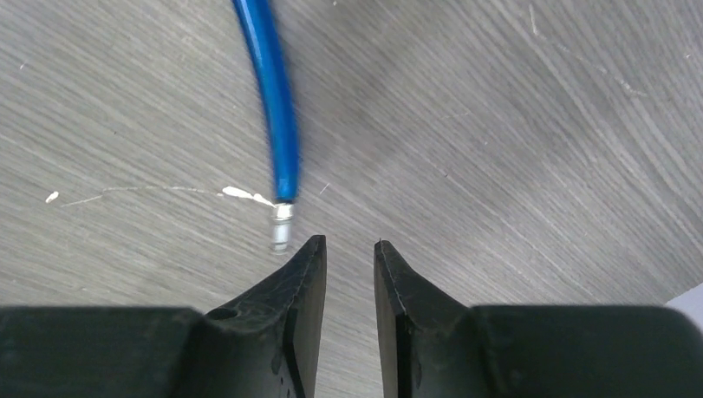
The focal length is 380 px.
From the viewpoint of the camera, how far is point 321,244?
0.465 feet

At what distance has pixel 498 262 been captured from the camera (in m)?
0.228

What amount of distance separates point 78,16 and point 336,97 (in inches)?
3.87

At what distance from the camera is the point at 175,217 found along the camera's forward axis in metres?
0.188

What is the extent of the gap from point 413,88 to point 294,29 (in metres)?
0.054

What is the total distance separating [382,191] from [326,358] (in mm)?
146

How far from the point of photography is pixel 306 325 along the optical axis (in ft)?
0.332

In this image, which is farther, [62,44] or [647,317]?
[62,44]

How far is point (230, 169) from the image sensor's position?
0.576 feet

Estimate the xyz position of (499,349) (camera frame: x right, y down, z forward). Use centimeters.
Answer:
(1.3, 1.3, 3.2)

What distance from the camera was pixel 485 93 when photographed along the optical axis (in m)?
0.166

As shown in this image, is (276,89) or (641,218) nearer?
(276,89)

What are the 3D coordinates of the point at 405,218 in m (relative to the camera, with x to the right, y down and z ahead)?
(0.029, 0.010, 0.202)

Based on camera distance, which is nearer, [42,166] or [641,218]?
[42,166]

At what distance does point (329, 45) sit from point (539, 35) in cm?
8.7

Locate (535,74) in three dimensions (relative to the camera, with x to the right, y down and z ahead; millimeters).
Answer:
(81, -55, 163)

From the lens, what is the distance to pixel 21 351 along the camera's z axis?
32 mm

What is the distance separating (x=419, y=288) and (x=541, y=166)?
0.437ft

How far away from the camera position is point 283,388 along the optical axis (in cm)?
7.1

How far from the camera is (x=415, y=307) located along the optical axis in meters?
0.077

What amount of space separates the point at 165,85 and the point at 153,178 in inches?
1.81

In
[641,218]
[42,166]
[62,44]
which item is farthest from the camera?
[641,218]

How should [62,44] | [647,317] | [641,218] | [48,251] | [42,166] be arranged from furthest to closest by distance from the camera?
[641,218], [48,251], [42,166], [62,44], [647,317]
